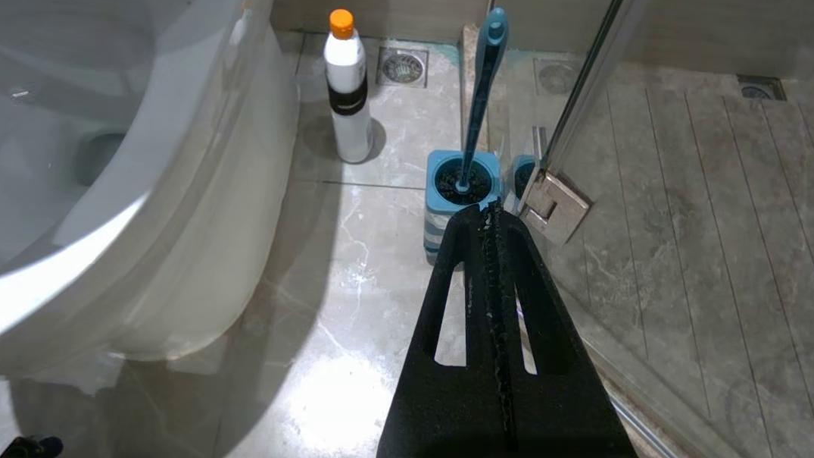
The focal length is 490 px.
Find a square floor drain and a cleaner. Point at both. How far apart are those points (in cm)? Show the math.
Square floor drain: at (402, 62), depth ≈ 94.9 cm
Cleaner: at (345, 57), depth ≈ 65.4 cm
Offset across the image ≈ 12.0 cm
Depth offset = 94.9 - 65.4 = 29.5 cm
Straight-line distance = √(offset across the image² + depth offset²) = √(12.0² + 29.5²) = 31.8 cm
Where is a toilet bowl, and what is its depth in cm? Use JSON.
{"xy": [123, 91], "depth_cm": 54.7}
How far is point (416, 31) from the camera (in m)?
0.958
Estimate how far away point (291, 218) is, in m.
0.788
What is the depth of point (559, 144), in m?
0.426
